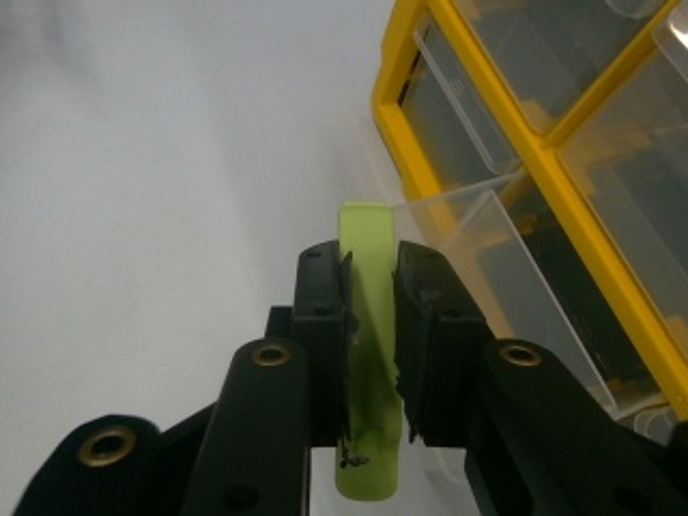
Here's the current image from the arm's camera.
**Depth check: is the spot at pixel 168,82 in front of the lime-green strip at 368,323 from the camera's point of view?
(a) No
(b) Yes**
a

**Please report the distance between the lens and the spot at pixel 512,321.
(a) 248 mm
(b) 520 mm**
a

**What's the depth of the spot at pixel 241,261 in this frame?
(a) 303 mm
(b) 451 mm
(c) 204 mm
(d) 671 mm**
a

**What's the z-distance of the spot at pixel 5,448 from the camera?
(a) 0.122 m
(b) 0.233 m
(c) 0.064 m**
b

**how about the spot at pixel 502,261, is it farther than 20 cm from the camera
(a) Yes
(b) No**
a

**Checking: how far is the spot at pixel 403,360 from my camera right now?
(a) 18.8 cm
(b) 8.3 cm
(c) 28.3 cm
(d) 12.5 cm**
b

